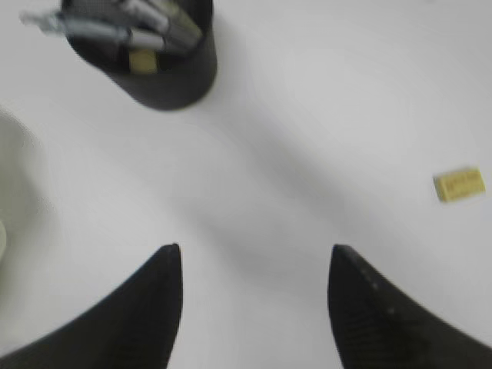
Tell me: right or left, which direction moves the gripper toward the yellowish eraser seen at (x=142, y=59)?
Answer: left
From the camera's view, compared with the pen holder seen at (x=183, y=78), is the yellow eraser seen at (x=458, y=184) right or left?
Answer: right
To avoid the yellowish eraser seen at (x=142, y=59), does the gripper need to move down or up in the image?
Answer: down
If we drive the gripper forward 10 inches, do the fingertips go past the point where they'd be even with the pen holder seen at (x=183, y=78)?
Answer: yes
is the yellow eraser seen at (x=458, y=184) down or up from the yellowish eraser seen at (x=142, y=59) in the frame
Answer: down
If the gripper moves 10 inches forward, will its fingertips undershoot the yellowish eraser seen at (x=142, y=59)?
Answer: no
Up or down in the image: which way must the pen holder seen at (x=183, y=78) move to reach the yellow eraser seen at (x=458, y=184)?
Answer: down
